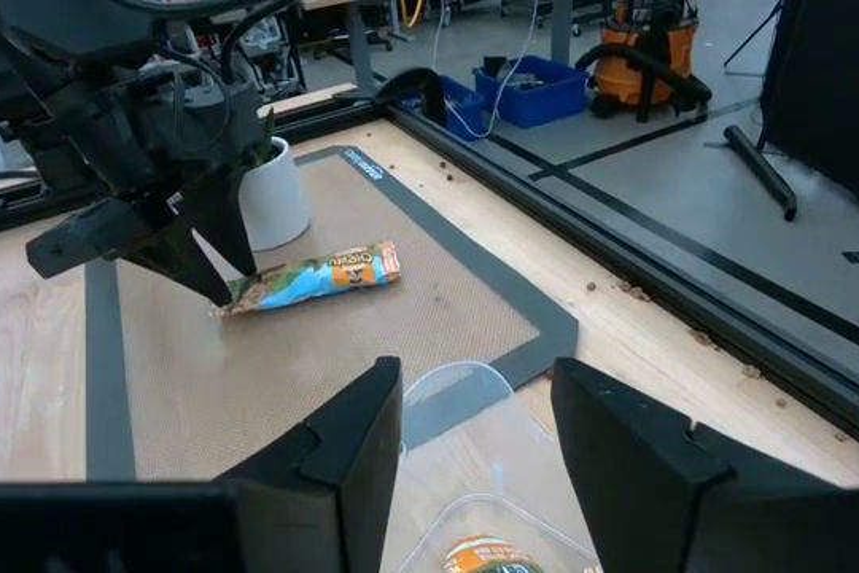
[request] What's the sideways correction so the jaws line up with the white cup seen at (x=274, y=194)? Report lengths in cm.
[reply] Roughly 13.9 cm left.
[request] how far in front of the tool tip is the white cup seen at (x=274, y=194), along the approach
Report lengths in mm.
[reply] The white cup seen at (x=274, y=194): 328 mm.
